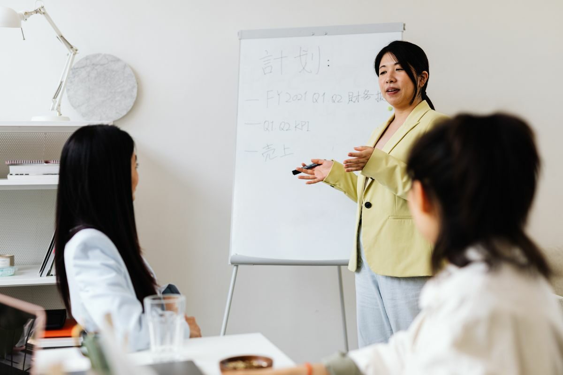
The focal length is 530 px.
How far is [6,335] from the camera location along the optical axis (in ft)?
3.05

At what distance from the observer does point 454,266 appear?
2.73 feet

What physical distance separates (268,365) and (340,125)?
4.98ft

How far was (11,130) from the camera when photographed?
244cm

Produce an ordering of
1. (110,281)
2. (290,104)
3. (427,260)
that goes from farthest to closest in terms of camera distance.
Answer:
(290,104) → (427,260) → (110,281)

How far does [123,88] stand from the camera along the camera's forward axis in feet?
8.71

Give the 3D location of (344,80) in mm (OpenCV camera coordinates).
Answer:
(284, -481, 2389)

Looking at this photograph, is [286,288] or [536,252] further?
[286,288]

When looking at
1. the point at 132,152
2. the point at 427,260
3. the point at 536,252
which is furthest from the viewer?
the point at 427,260

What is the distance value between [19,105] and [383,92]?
178 centimetres

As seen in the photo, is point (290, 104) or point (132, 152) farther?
point (290, 104)

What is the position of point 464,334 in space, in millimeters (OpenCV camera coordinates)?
(253, 204, 735)

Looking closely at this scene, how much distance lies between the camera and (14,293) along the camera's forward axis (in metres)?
2.59

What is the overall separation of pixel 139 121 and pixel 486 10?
1.88m

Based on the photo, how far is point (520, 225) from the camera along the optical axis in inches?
31.4

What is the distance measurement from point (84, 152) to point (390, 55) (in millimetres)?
1258

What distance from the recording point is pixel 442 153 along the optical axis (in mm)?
813

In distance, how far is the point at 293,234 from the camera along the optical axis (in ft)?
7.73

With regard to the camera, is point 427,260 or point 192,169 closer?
point 427,260

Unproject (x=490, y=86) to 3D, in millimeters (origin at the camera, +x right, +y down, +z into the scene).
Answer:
(1084, -527, 2752)

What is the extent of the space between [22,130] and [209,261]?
1102 mm

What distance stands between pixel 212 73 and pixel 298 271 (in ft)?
3.70

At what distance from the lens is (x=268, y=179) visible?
7.84 ft
